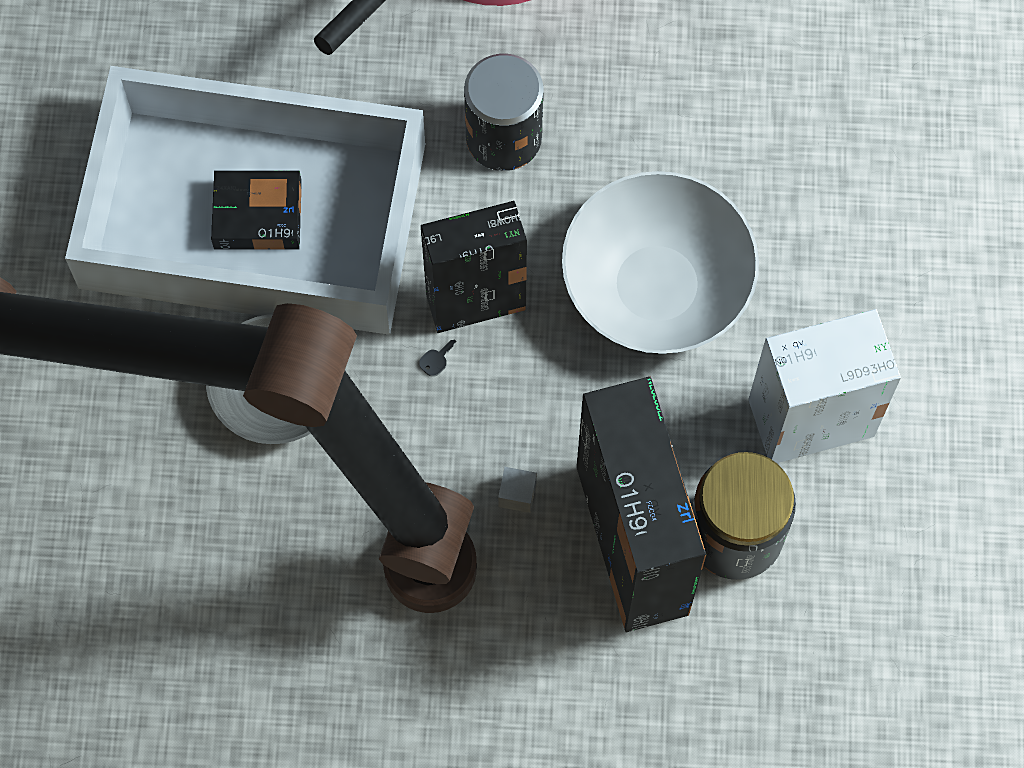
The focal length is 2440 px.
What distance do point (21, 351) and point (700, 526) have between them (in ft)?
2.009

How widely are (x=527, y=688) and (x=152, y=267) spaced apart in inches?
20.31

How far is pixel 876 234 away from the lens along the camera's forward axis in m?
2.335

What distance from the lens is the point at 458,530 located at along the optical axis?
209.4 centimetres

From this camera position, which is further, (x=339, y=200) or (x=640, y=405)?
(x=339, y=200)

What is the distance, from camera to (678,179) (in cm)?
229.3

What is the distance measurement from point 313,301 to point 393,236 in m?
0.095

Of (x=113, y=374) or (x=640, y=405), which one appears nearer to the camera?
(x=640, y=405)

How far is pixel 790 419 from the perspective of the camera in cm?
213.7

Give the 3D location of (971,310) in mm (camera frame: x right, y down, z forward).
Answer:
(435, -70, 2309)

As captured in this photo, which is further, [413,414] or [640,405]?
[413,414]

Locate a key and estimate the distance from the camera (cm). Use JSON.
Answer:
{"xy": [435, 360], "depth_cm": 228.7}

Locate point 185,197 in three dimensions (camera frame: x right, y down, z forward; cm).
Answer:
(-31.4, -17.9, 234.3)

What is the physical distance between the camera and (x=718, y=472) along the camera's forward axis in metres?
2.128

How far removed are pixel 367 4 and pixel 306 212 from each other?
0.692ft

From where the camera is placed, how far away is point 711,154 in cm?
236.3

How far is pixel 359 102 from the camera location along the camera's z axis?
2.298m

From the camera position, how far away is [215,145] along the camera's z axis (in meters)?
2.361

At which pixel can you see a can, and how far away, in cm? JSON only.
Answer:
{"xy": [503, 111], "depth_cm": 225.6}
